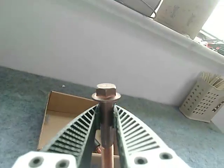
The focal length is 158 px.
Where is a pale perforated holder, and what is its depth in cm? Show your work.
Pixel: (206, 102)
Opposite edges: (192, 119), (214, 86)
Apparent span = √((214 − 192)² + (119 − 86)²) = 40 px
Actual span ≈ 15.5 cm
Distance = focal length × actual span / apparent span = 158 × 15.5 / 40 = 61.2 cm
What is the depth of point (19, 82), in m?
0.409
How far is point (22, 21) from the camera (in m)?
0.389
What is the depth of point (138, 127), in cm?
9.5
